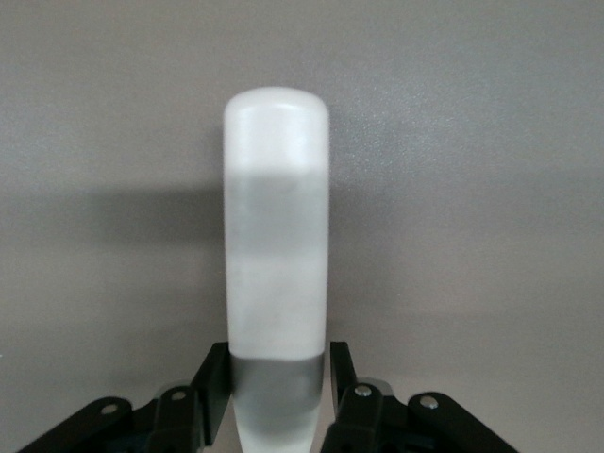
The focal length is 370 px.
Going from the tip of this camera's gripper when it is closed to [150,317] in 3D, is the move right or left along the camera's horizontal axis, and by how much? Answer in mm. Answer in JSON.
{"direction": "left", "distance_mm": 70}

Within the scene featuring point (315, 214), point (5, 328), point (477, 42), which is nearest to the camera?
point (315, 214)

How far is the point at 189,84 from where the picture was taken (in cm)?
17.4

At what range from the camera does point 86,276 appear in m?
0.188

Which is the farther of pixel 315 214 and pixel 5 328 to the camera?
pixel 5 328

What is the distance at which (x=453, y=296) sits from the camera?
18.8cm

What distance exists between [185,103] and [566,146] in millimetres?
187

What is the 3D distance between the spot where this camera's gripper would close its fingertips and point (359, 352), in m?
0.050

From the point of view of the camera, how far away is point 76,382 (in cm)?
19.6

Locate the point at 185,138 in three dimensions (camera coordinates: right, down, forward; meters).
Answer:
(-0.058, -0.044, 0.177)

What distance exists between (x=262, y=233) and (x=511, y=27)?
0.501ft

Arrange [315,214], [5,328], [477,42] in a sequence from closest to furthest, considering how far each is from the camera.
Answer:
[315,214] < [477,42] < [5,328]

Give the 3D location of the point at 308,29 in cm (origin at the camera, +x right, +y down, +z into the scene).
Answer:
(0.2, -9.3, 17.0)

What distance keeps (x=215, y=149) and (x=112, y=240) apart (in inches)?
2.78

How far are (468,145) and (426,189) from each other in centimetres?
2.9

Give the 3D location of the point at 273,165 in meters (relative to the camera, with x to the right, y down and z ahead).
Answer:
(-0.011, -0.022, 0.127)

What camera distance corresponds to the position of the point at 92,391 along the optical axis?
197 mm

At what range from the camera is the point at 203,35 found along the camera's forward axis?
0.171 m

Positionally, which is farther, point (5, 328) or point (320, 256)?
point (5, 328)

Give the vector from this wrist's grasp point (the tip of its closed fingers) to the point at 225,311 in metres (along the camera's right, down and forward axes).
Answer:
(-0.030, -0.016, 0.026)

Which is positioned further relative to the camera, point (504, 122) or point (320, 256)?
point (504, 122)

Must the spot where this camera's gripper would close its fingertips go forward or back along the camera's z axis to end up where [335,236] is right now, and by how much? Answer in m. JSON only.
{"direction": "forward", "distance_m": 0.020}

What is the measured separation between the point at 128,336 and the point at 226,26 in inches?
6.44

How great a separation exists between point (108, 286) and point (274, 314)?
10.6 cm

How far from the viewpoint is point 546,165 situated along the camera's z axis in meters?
0.179

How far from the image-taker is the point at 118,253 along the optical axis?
0.186 meters

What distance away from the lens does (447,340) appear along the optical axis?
0.192m
